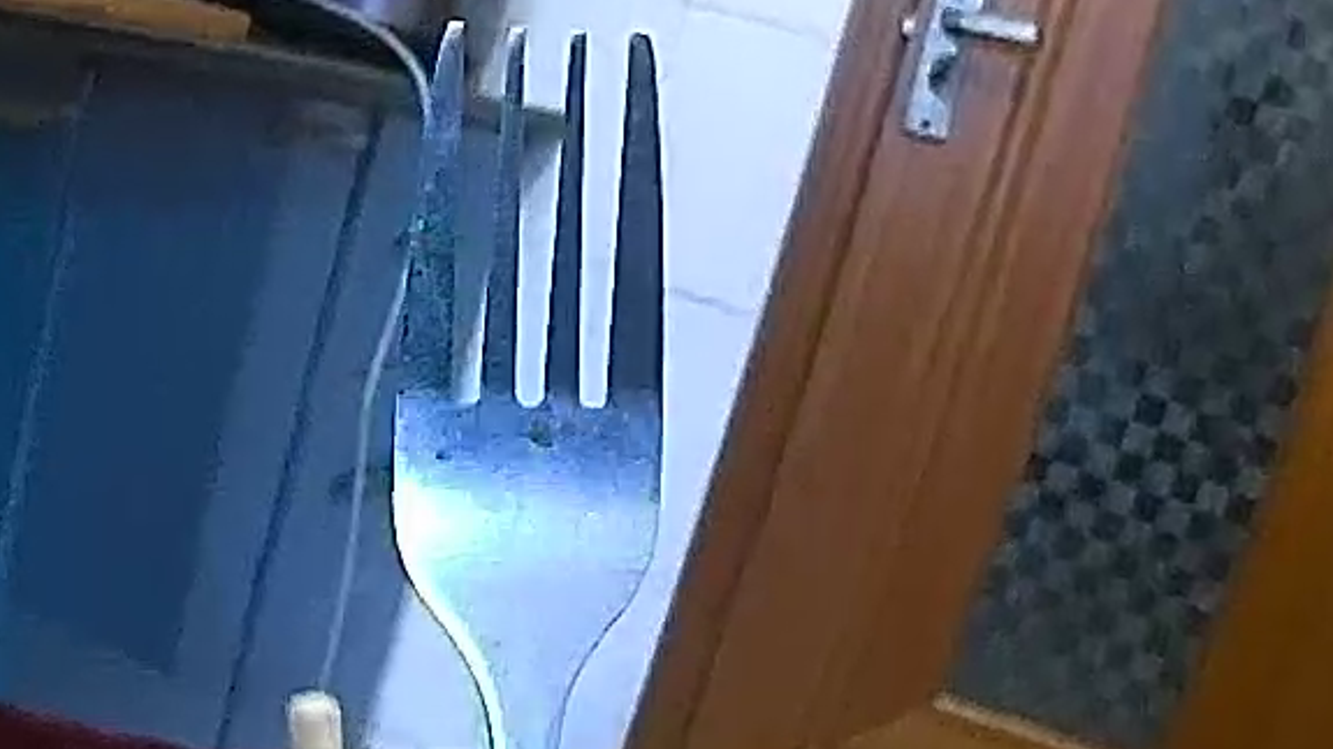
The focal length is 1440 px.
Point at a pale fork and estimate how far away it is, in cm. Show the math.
Location: (520, 499)
Endpoints: (397, 396), (661, 408)
Apparent size = √((661 - 397)² + (408 - 396)²) = 264 px
Actual size ≈ 2.5 cm
Distance = focal length · actual size / apparent size = 1440 · 2.5 / 264 = 13.6 cm
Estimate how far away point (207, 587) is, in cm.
113.3
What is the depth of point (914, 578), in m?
1.428
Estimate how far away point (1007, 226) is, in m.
1.349
